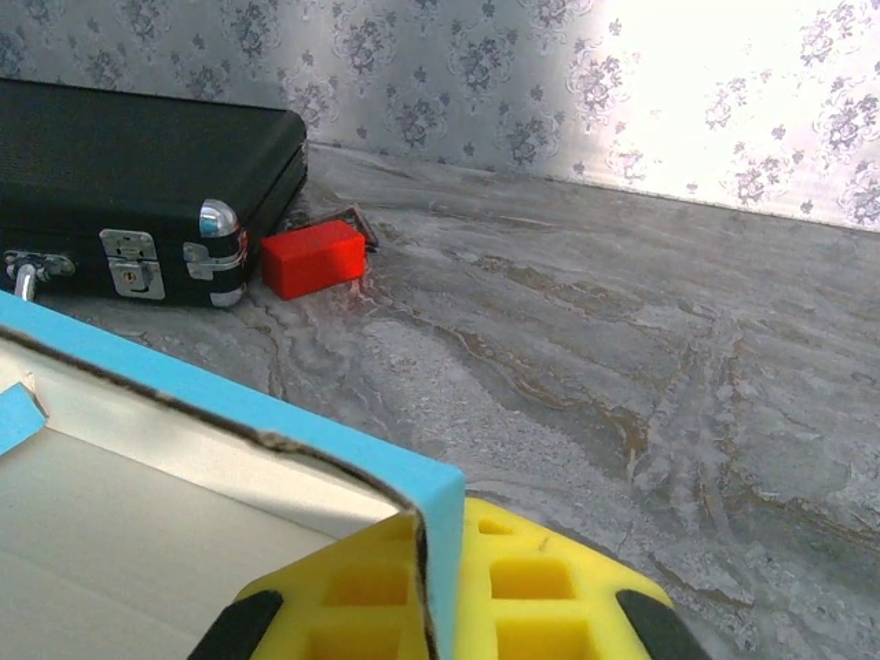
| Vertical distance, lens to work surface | 192 millimetres |
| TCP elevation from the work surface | 108 millimetres |
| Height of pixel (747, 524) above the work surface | 0 millimetres |
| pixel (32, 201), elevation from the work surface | 60 millimetres |
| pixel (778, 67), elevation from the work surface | 132 millimetres |
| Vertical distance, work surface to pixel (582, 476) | 0 millimetres |
